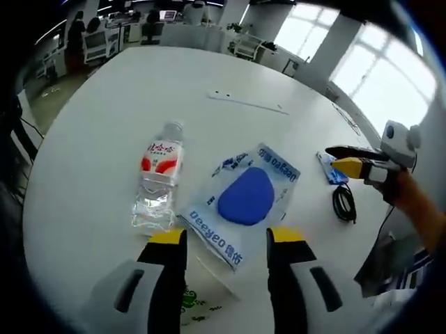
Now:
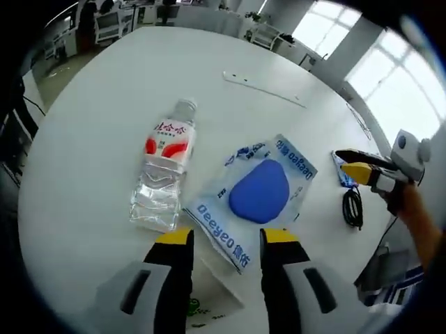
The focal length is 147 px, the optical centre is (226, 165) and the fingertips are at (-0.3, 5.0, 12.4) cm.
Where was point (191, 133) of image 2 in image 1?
[179, 151]
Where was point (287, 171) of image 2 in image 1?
[271, 176]
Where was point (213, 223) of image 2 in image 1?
[205, 227]
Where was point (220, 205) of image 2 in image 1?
[210, 211]
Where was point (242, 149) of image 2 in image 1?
[227, 160]
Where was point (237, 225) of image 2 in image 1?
[227, 227]
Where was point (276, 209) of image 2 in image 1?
[262, 211]
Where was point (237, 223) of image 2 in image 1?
[227, 226]
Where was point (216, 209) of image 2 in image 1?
[207, 215]
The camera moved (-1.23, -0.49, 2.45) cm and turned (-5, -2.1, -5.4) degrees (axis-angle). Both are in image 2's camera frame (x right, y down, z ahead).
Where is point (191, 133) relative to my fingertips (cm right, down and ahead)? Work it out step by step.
In image 1: (179, 151)
Lens distortion: small
With the camera's turn undone = (179, 151) rotated by (5, 2.1, 5.4) degrees = (186, 134)
Shift in x = 186 - 191 = -5 px, too small to triangulate
Depth: about 15.1 cm
Right of the camera: about -3.8 cm
Down from the camera: about -3.4 cm
From the fingertips = (right, down, depth) - fingertips = (-3.8, -3.4, 15.1) - (-0.3, 5.0, 12.4) = (-3.5, -8.4, 2.7) cm
Would closing now pinch that exact spot? no
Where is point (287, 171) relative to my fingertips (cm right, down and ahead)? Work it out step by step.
In image 1: (271, 176)
Lens distortion: too large to triangulate
Depth: about 22.9 cm
Right of the camera: about 10.0 cm
Down from the camera: about 1.0 cm
From the fingertips = (right, down, depth) - fingertips = (10.0, 1.0, 22.9) - (-0.3, 5.0, 12.4) = (10.3, -4.0, 10.5) cm
Would closing now pinch that exact spot? no
